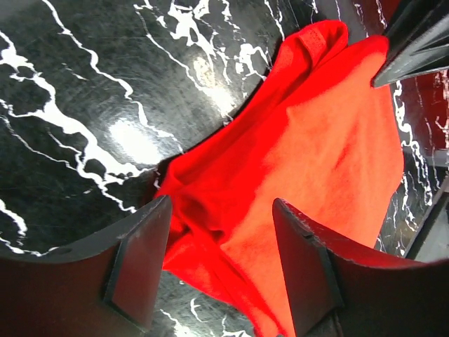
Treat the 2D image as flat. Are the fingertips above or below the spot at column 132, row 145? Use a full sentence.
In the 2D image, the fingertips are below the spot at column 132, row 145.
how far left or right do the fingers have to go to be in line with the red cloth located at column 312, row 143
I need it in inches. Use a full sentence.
The lateral shift required before the jaws line up with the red cloth located at column 312, row 143 is 2.7 inches right.
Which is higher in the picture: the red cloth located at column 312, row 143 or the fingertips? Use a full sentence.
In the picture, the red cloth located at column 312, row 143 appears higher than the fingertips.
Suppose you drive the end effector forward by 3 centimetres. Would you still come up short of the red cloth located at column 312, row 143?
Yes
